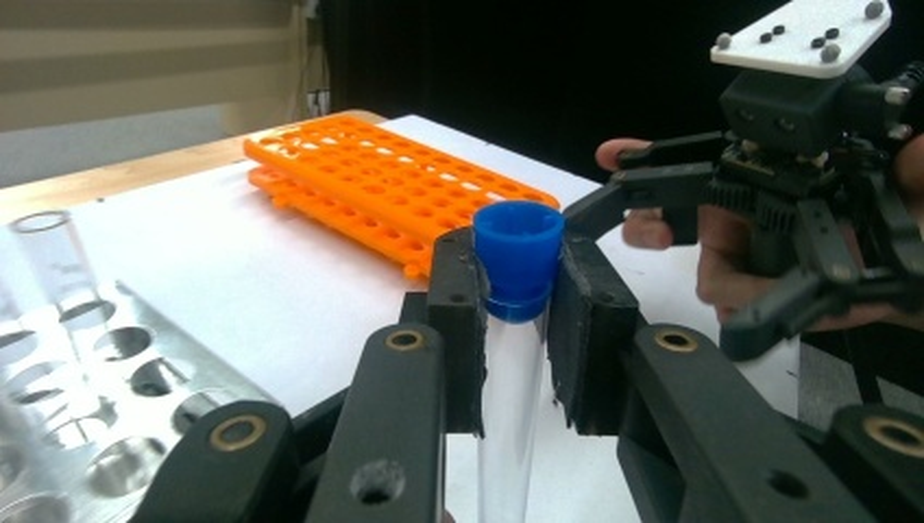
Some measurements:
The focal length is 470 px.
> Check the length of the blue cap at (511, 221). (Unit: centimeters) Answer in JSON.
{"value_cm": 2.7}
